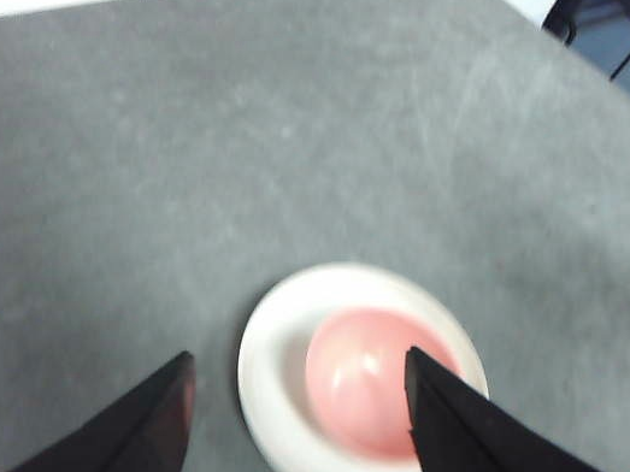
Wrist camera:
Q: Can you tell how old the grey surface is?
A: No, I can't tell its age.
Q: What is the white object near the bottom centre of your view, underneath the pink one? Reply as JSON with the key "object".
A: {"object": "plate"}
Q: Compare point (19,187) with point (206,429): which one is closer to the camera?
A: Point (206,429)
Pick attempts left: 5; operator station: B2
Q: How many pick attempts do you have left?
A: 5 pick attempts
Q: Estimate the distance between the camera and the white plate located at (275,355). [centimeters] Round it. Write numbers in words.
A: Forty-three centimetres
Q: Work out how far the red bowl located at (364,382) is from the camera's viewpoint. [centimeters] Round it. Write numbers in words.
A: Forty-four centimetres
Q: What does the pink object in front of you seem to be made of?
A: It seems to be made of smooth plastic.
